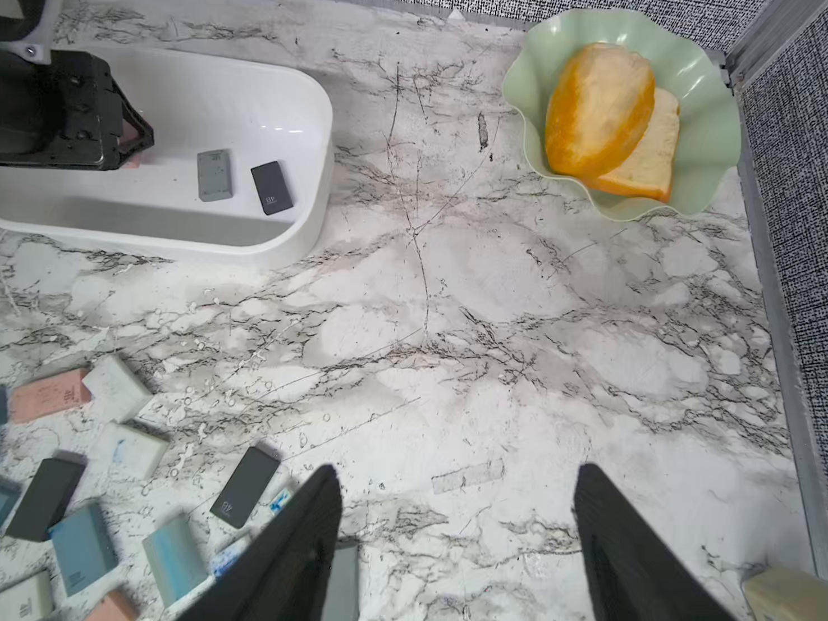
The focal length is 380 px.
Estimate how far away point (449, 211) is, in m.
0.375
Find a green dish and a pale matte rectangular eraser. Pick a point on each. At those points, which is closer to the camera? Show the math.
Green dish: pixel (709, 140), depth ≈ 36.9 cm
Pale matte rectangular eraser: pixel (114, 386), depth ≈ 28.7 cm
Comparison: 28.7 < 36.9
Closer: pale matte rectangular eraser
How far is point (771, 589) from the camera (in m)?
0.278
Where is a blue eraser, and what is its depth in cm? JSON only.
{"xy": [80, 535], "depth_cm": 25.6}
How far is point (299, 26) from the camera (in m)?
0.434
